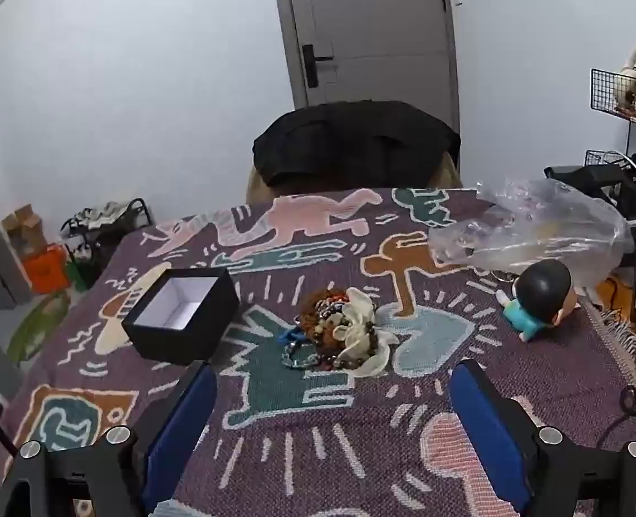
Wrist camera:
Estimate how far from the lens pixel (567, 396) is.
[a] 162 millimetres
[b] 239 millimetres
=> b
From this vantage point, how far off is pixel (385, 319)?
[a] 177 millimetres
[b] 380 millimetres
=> b
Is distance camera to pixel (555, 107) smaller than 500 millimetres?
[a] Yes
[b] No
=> b
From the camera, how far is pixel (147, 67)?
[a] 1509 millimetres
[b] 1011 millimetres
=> a
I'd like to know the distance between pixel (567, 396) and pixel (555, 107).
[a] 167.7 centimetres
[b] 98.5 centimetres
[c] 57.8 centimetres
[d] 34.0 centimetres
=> b
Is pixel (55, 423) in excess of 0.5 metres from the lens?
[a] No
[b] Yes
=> a
